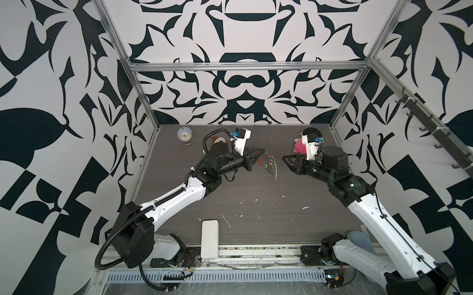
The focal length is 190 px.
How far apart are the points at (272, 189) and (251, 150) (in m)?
0.382
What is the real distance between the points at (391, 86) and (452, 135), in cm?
30.4
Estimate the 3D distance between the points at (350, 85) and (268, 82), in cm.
47.4
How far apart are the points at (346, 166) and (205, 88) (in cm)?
83.2
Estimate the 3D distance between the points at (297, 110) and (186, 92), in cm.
70.6
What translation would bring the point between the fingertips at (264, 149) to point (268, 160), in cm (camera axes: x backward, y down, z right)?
-0.9, 4.3, 1.9
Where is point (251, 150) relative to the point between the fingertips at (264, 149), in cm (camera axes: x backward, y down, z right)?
4.7, -0.1, -5.2
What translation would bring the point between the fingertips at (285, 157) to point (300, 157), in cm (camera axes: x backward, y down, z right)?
10.1, -0.8, 2.4
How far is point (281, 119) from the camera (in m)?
1.258
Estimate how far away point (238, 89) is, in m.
1.087
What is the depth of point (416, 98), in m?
0.701
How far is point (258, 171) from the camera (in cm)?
84.0
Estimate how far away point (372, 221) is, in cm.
45.8
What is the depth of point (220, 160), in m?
0.578
